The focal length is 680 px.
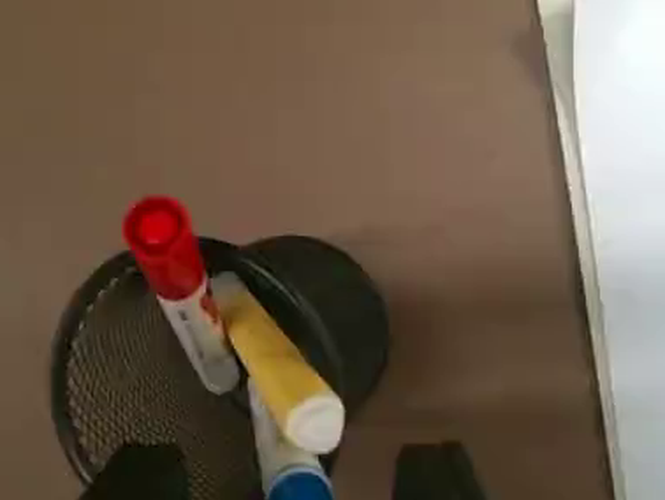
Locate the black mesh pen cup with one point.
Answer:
(131, 375)

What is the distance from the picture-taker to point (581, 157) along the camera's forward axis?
24.7 centimetres

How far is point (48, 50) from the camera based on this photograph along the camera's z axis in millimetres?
299

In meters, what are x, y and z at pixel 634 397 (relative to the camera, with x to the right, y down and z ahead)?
(0.111, 0.054, 0.248)

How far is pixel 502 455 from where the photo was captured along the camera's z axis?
0.263 meters

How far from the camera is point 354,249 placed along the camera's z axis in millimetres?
272

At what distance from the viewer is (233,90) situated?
280 millimetres

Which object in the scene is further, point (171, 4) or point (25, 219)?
point (25, 219)

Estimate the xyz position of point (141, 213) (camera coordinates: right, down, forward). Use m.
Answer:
(-0.043, -0.008, 0.155)

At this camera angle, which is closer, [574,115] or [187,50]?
[574,115]

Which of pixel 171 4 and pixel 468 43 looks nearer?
pixel 468 43

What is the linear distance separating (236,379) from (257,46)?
0.438 feet

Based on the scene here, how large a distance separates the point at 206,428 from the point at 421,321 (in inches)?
3.59

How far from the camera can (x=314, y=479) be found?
0.497 feet

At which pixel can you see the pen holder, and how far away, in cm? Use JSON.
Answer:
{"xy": [219, 391], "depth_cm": 26.8}

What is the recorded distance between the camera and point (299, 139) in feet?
0.900

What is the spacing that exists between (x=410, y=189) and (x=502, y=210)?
0.117ft

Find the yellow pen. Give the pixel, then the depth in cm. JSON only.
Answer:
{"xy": [282, 375], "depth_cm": 17.8}

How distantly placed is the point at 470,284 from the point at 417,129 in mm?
63

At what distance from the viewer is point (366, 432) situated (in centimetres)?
27.5
